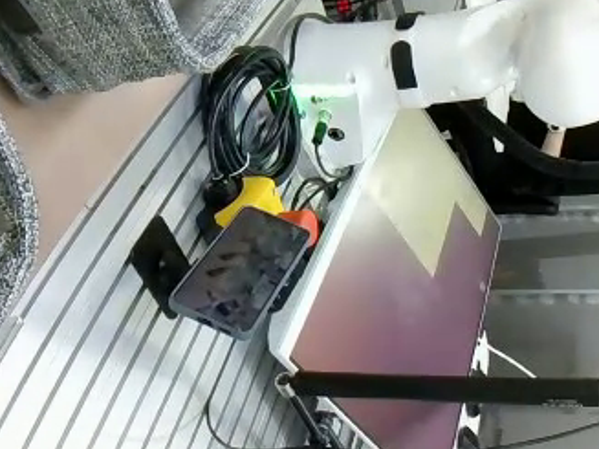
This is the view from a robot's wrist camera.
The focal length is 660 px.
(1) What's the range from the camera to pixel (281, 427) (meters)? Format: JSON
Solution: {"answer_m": 0.738}
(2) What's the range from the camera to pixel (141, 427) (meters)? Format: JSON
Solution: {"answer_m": 0.544}
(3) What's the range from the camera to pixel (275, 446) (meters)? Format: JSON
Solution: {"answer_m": 0.720}
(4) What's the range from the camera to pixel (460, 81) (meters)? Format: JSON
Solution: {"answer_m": 0.742}
